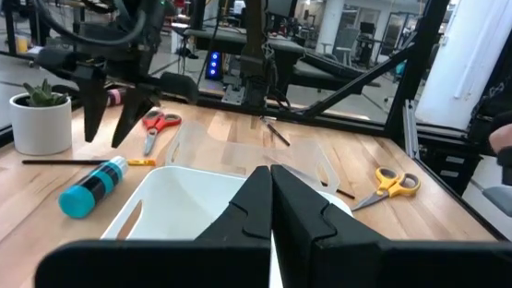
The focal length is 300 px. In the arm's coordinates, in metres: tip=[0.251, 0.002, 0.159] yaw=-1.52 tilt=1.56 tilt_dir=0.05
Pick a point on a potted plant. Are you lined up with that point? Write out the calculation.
Potted plant: pixel (41, 122)
Where the gripper would land if lowered straight down: below the image
Gap right in the image: about -0.278 m
Gap up in the image: about 0.291 m
Image right, in the arm's axes = (cos(yaw), sin(yaw)) = (cos(-1.52), sin(-1.52)) = (0.051, -0.999)
Image up, in the arm's axes = (-sin(yaw), cos(yaw)) = (0.999, 0.051)
Move = gap right * image right + gap up * image up = -0.278 * (0.051, -0.999) + 0.291 * (0.999, 0.051) = (0.277, 0.293) m
New position = tip + move = (0.251, 0.002) + (0.277, 0.293) = (0.528, 0.295) m
Distance to move = sqrt(0.277^2 + 0.293^2) = 0.403 m
Lined up (within 0.02 m)? 0.403 >= 0.02, so no
